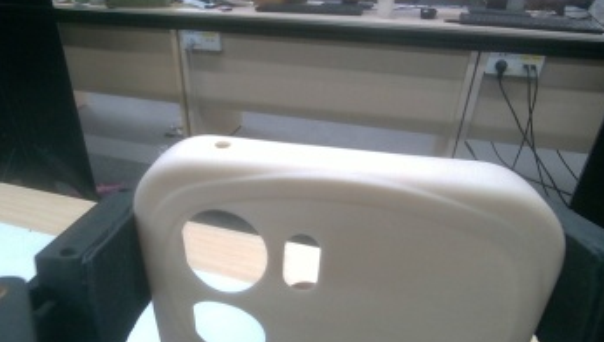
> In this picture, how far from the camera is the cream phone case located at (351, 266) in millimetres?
71
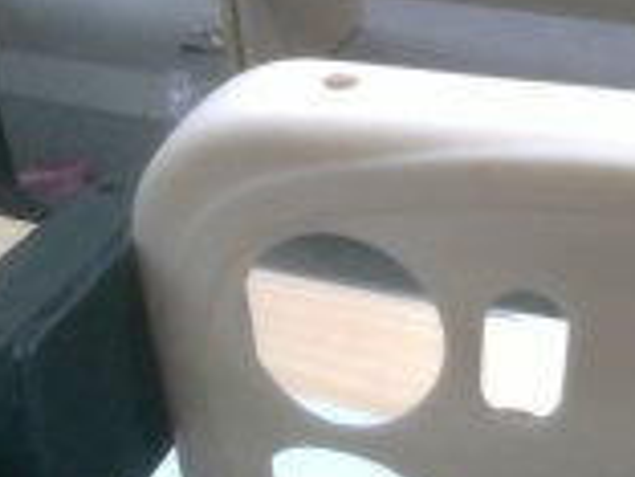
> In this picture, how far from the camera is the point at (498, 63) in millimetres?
2125
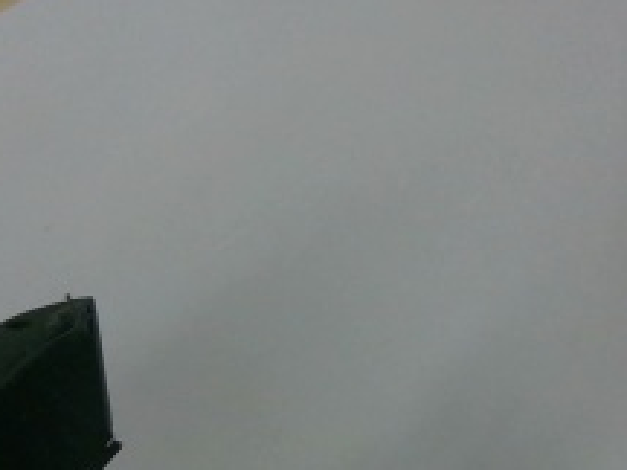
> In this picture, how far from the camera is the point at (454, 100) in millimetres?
271
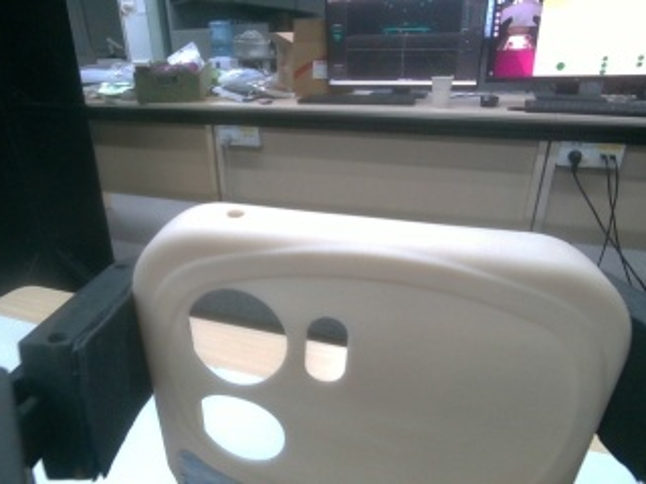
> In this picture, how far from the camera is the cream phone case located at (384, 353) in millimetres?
72
